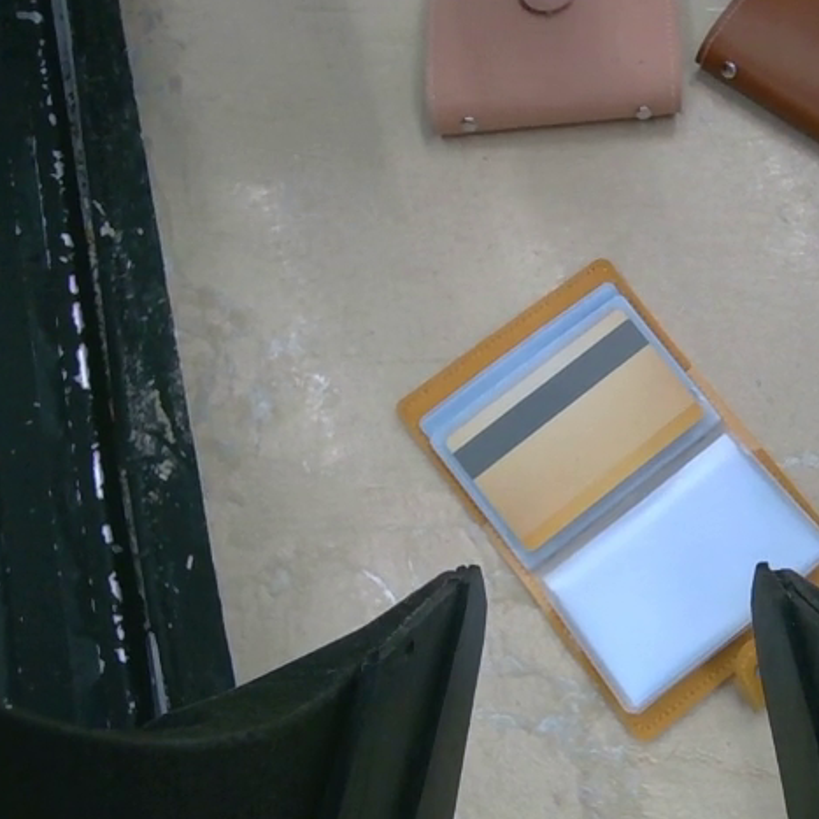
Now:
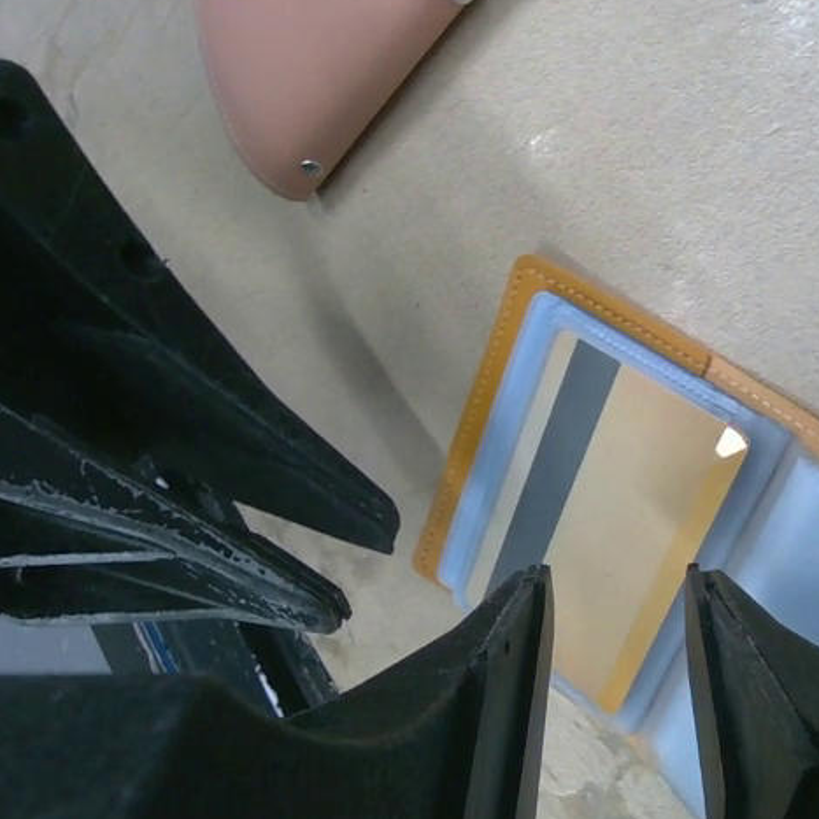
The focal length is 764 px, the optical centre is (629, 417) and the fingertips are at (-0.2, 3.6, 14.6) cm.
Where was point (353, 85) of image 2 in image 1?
[543, 105]
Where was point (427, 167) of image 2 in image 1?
[546, 174]
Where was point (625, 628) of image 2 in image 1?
[569, 496]
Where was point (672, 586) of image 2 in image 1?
[616, 479]
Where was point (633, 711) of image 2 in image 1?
[541, 555]
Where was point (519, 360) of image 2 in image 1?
[574, 313]
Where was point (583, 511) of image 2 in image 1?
[575, 417]
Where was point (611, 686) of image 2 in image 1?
[536, 532]
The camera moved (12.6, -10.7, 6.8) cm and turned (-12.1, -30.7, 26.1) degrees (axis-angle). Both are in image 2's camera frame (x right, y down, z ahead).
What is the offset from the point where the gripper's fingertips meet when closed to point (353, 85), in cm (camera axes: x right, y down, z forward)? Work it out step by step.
Match in image 1: (543, 105)
Lens distortion: small
With the camera's turn undone = (543, 105) rotated by (12.1, 30.7, -26.1) degrees = (774, -134)
Shift in x = 774 - 353 = 421 px
Pixels from centre = 774 - 629 = 145 px
Depth = (focal length × move right - pixels from centre × move ahead) / shift = (764 × 12.6 - 145 × 6.8) / 421 = (9626.4 - 986) / 421 = 8640.4 / 421 = 20.5 cm
Right of the camera = (x - centre x) × depth / focal length = (353 - 629) × 20.5 / 764 = -7.4 cm
Down from the camera = (y - centre y) × depth / focal length = (85 - 417) × 20.5 / 764 = -8.9 cm
Offset = (right, down, depth) - fingertips = (-7.4, -8.9, 20.5) - (-0.2, 3.6, 14.6) = (-7.2, -12.5, 5.9) cm
Between the fingers? no
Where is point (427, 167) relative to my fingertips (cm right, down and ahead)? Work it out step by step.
Match in image 1: (546, 174)
Lens distortion: small
With the camera's turn undone = (546, 174) rotated by (12.1, 30.7, -26.1) degrees = (813, -63)
Shift in x = 813 - 427 = 386 px
Pixels from centre = 813 - 629 = 184 px
Depth = (focal length × move right - pixels from centre × move ahead) / shift = (764 × 12.6 - 184 × 6.8) / 386 = (9626.4 - 1251.2) / 386 = 8375.2 / 386 = 21.7 cm
Right of the camera = (x - centre x) × depth / focal length = (427 - 629) × 21.7 / 764 = -5.7 cm
Down from the camera = (y - centre y) × depth / focal length = (167 - 417) × 21.7 / 764 = -7.1 cm
Offset = (right, down, depth) - fingertips = (-5.7, -7.1, 21.7) - (-0.2, 3.6, 14.6) = (-5.5, -10.7, 7.1) cm
Between the fingers? no
